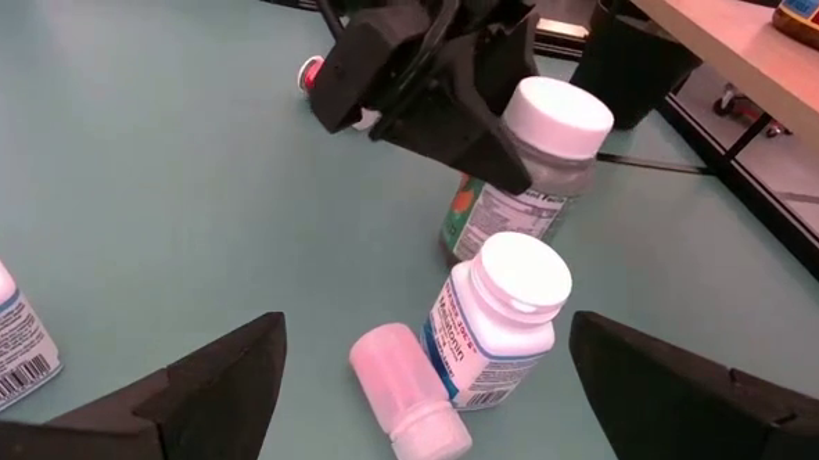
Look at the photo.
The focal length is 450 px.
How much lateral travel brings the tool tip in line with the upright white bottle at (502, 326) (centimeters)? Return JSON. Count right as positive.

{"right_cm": 4}

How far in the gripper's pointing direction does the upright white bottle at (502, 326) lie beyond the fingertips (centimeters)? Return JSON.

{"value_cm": 6}

